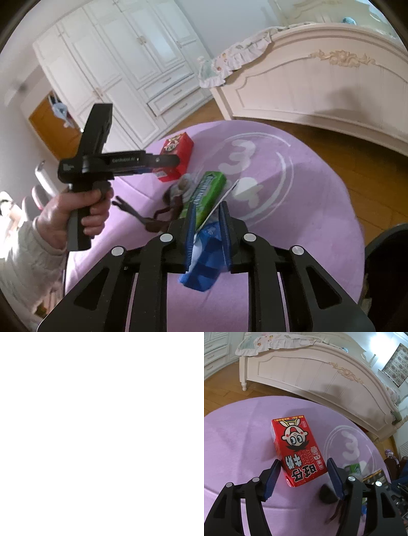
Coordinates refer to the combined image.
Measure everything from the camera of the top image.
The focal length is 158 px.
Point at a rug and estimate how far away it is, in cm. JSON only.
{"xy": [293, 217], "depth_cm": 12.3}
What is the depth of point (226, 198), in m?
0.183
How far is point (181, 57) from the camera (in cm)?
187.2
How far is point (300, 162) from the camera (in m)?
0.157
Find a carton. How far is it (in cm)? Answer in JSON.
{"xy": [184, 149], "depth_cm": 27.2}
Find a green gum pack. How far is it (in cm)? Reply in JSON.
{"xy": [208, 197], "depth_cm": 17.7}
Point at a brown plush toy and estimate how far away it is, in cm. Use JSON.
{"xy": [173, 202], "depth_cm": 20.4}
